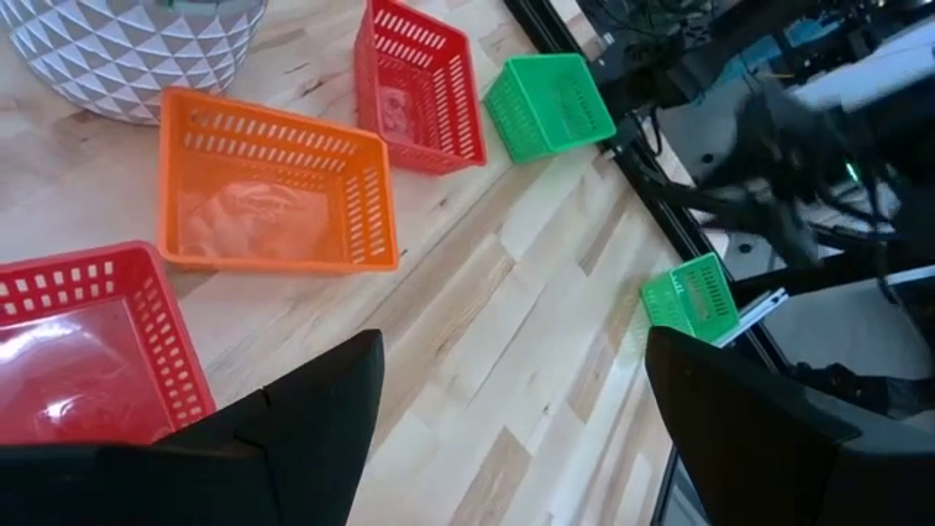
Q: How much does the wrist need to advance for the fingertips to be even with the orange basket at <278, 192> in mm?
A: 275 mm
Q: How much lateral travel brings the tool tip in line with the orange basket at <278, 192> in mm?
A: left 164 mm
